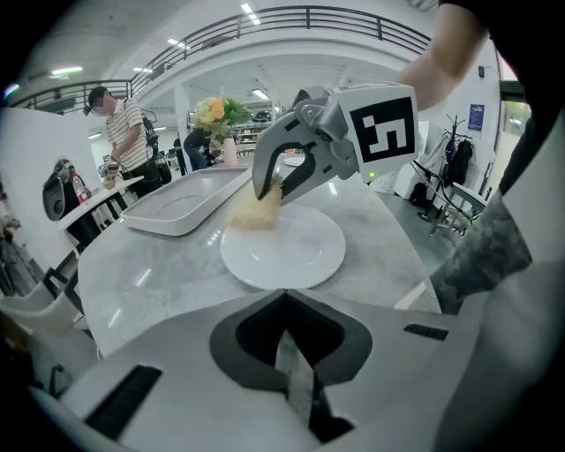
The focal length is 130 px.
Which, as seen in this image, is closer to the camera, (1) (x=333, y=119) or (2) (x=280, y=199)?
(1) (x=333, y=119)

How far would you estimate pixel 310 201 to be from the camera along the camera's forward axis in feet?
0.881

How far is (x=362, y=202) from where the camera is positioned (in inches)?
10.61

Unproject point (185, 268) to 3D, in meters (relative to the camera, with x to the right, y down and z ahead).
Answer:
(-0.115, 0.051, 0.133)

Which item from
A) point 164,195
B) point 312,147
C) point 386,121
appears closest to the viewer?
point 386,121

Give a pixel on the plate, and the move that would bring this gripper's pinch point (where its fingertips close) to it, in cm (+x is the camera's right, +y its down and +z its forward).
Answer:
(290,251), offset (0.1, -2.3, 4.6)

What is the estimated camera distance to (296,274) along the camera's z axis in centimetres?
12.9

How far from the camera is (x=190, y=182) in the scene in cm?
36.9

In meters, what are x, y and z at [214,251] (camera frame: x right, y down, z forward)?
(-0.088, 0.033, 0.158)

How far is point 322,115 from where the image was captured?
91mm

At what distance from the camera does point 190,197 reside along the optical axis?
0.272 metres

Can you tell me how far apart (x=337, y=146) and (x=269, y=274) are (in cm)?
14.8

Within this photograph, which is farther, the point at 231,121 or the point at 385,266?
the point at 231,121

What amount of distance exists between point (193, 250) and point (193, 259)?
1.7 centimetres

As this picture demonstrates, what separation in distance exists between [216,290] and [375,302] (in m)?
0.155

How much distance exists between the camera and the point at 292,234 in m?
0.180

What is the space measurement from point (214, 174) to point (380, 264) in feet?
1.658

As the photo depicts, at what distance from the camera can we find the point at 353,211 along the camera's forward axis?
0.238 m
